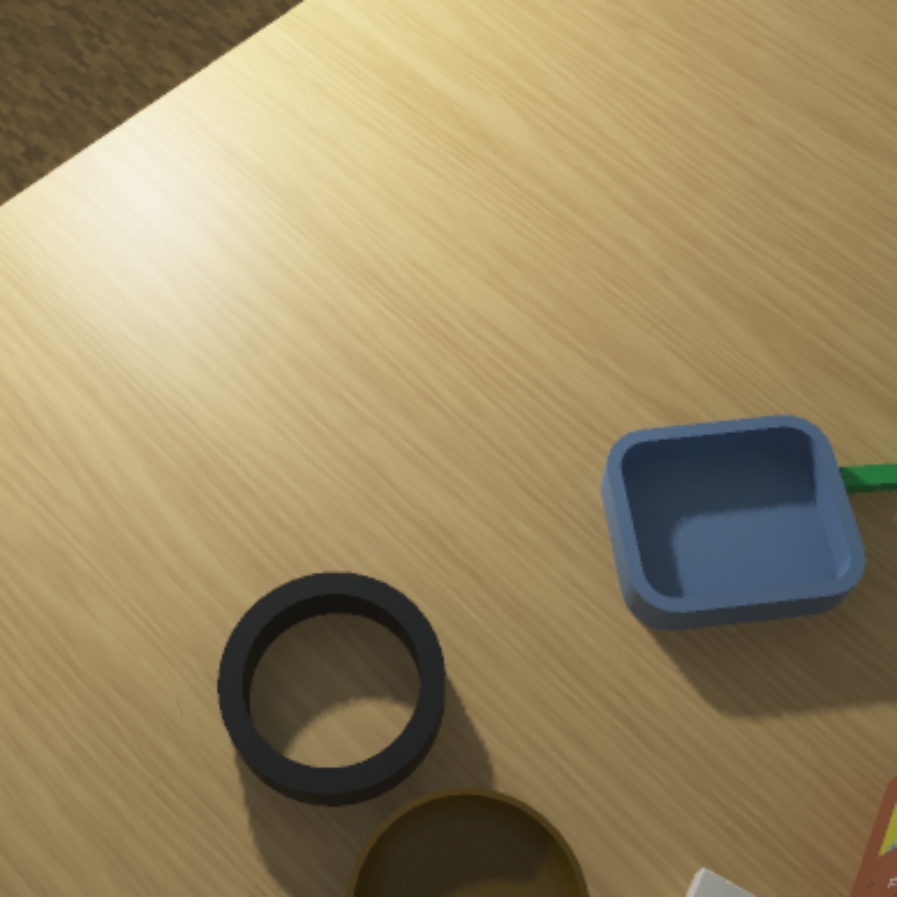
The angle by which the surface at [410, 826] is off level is 48°.
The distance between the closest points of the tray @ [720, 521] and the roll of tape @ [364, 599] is 90 millimetres.
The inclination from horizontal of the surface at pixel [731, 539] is 0°.
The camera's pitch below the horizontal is 62°.
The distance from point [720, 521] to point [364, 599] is 173 millimetres.
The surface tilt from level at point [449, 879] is 0°.
